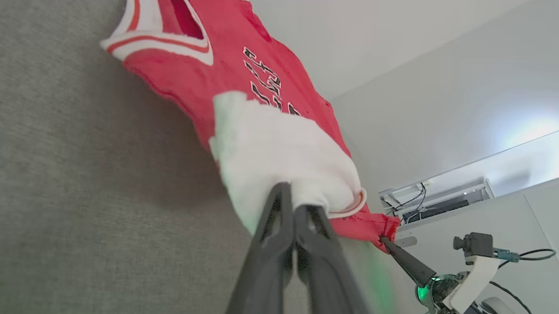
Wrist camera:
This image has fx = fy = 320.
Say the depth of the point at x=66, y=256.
about 0.131 m
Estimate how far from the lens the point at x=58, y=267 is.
about 0.128 m
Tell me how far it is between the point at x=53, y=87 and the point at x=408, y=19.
about 0.661 m
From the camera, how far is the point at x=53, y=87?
about 0.148 m
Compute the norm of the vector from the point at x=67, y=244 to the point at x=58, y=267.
about 0.009 m
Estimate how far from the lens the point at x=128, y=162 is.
about 0.165 m
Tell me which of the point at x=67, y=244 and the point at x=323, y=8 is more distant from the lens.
the point at x=323, y=8
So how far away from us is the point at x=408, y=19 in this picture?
about 0.631 m
